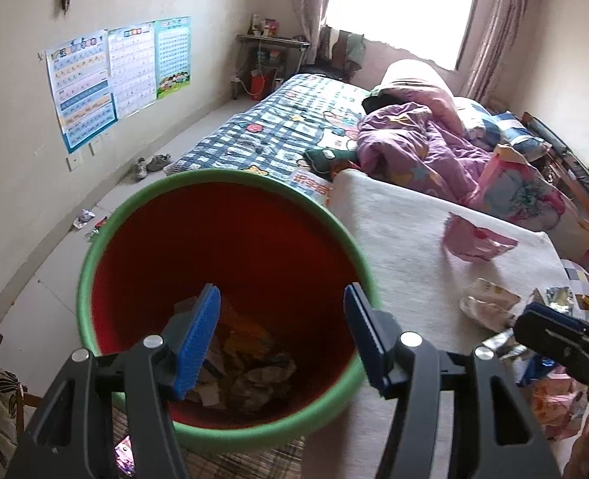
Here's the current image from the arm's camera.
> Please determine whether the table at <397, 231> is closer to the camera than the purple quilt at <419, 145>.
yes
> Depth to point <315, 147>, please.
1097 mm
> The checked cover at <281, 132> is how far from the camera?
1122 mm
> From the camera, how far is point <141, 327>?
242 mm
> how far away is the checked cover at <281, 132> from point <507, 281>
1057 mm
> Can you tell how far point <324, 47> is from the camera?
2188 mm
